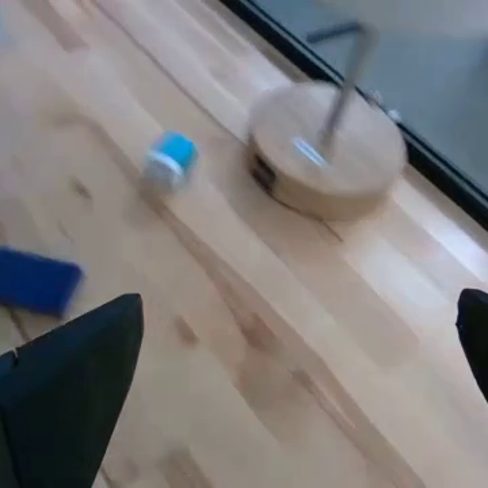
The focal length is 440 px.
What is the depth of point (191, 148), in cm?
35.4
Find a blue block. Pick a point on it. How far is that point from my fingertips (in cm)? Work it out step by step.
Where the fingertips would meet: pixel (311, 317), depth ≈ 10.9 cm
Blue block: pixel (22, 279), depth ≈ 27.4 cm
Forward = object depth - fingertip depth = 27.4 - 10.9 = 16.5 cm
Right of the fingertips ≈ -16.4 cm
Down from the fingertips ≈ 0.5 cm
Straight-line distance = sqrt(forward^2 + right^2 + down^2) = sqrt(16.5^2 + (-16.4)^2 + 0.5^2) = 23.3 cm
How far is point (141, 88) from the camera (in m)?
0.422
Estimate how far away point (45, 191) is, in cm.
33.4
